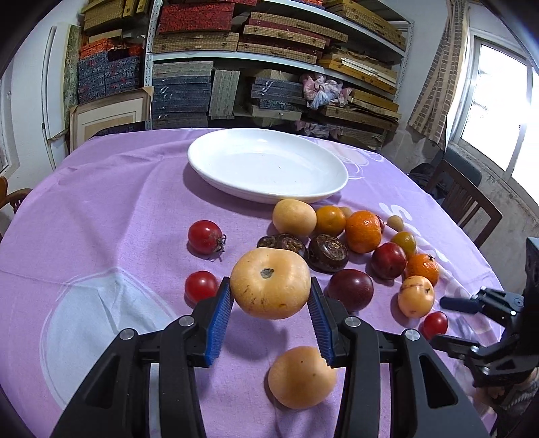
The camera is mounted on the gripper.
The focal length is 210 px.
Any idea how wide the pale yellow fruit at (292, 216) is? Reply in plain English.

The breadth of the pale yellow fruit at (292, 216) is about 4.5 centimeters.

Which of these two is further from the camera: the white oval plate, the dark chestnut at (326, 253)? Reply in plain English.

In this photo, of the white oval plate and the dark chestnut at (326, 253), the more distant one is the white oval plate.

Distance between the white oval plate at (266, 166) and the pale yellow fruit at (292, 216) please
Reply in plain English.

Measured point to point, the white oval plate at (266, 166) and the pale yellow fruit at (292, 216) are 16.7 centimeters apart.

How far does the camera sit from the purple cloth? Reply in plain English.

The camera sees the purple cloth at a depth of 15.4 centimeters.

